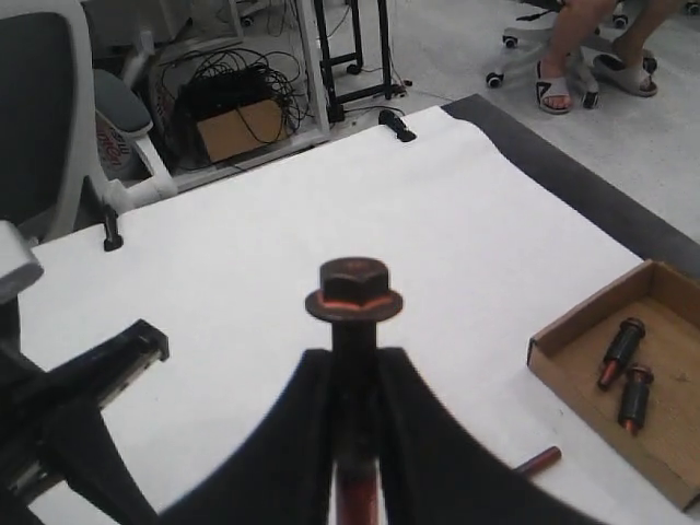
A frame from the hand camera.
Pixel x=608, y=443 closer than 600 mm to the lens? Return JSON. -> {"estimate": true}
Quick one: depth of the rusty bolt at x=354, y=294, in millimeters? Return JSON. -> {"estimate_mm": 106}
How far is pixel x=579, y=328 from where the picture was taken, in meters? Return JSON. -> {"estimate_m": 0.476}
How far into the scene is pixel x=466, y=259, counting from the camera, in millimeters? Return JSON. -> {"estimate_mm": 571}
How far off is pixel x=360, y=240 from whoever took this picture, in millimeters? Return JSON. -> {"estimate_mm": 611}
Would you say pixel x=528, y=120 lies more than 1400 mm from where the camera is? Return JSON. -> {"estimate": true}
